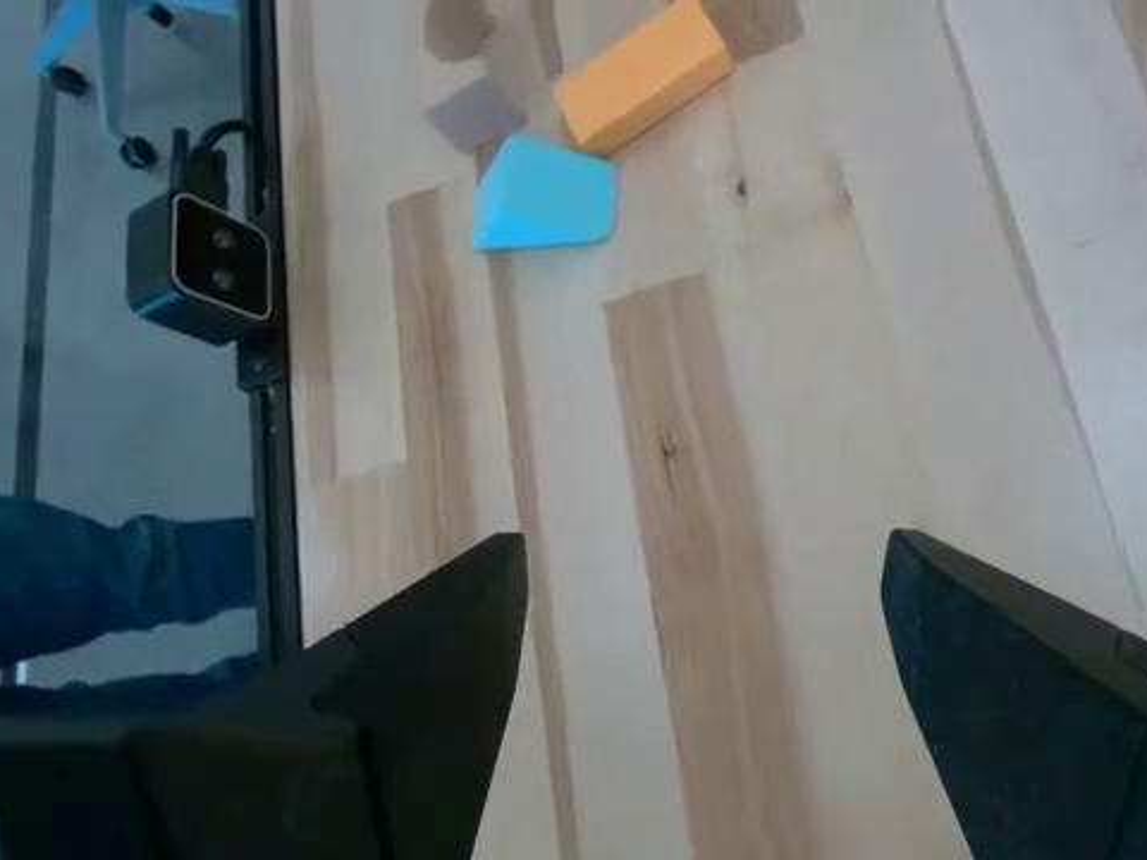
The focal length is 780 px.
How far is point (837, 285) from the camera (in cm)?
24.6
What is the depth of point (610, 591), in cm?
25.3
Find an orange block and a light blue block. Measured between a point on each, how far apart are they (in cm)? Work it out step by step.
Orange block: pixel (660, 68), depth: about 27.0 cm
Light blue block: pixel (548, 189), depth: about 27.3 cm
Gap across the image: about 5.8 cm
Depth gap = 27.3 - 27.0 = 0.3 cm
Distance = sqrt(gap across the image^2 + depth gap^2) = sqrt(5.8^2 + 0.3^2) = 5.8 cm
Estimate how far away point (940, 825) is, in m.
0.21
